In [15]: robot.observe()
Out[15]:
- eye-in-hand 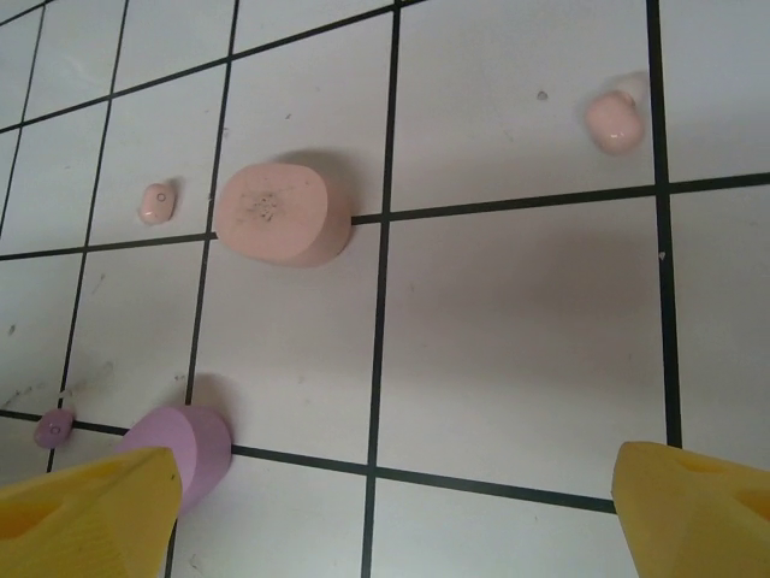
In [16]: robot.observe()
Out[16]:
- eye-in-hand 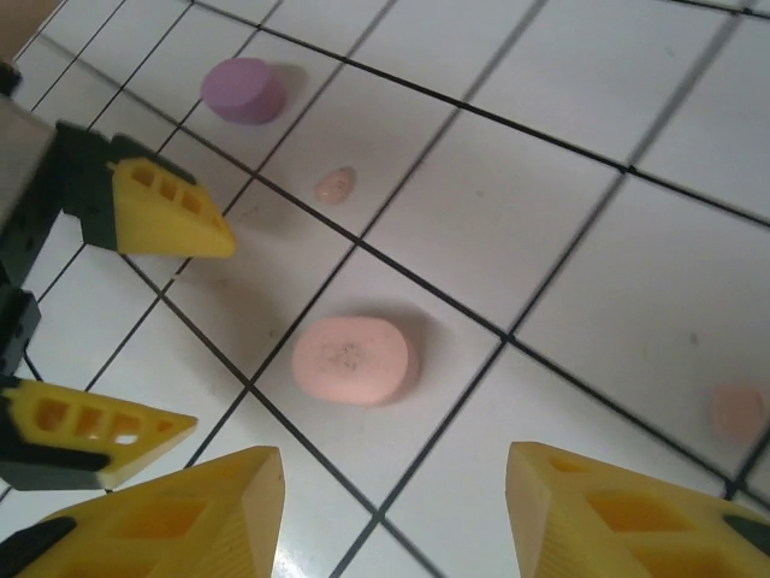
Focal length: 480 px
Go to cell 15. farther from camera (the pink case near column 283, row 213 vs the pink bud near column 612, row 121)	The pink case.
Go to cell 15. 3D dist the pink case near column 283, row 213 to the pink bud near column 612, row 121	12.1 cm.
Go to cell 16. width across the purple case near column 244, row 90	4.4 cm.
